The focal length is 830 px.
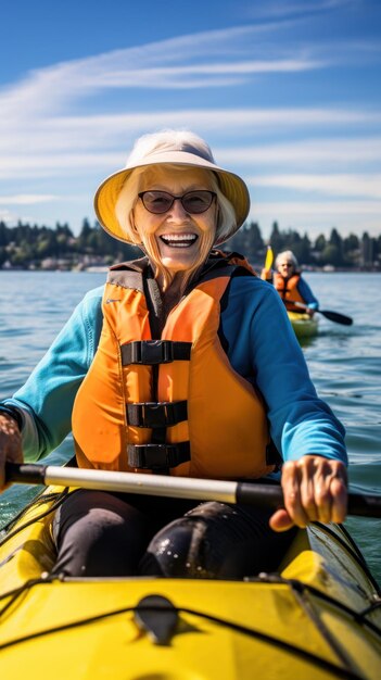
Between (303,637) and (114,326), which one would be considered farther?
(114,326)

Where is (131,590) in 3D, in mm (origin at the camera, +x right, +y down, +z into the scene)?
(-123, 526, 1740)

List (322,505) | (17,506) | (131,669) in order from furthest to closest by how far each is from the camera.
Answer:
(17,506)
(322,505)
(131,669)

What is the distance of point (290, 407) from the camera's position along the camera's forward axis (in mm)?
2172

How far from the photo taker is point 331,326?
1423 cm

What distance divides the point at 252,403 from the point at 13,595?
0.81 m

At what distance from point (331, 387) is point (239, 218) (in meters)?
5.17

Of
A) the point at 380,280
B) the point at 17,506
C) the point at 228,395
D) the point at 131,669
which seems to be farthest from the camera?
the point at 380,280

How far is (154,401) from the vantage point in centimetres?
234

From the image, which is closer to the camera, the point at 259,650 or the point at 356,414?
the point at 259,650

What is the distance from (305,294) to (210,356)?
32.6ft

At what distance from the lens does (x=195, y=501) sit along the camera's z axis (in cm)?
223

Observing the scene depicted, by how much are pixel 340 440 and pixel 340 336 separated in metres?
10.8

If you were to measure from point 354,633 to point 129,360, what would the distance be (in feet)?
3.16

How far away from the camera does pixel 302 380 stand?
2217 millimetres

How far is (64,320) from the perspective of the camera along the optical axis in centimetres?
1546

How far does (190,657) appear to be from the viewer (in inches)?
60.5

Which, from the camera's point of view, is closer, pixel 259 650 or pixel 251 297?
pixel 259 650

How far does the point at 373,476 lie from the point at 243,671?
3.23 m

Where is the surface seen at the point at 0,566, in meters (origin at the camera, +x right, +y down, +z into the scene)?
(-0.49, 0.59, 2.15)

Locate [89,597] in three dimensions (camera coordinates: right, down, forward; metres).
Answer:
(-0.21, 0.54, 1.74)

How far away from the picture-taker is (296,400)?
7.16 ft

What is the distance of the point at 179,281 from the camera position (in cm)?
254
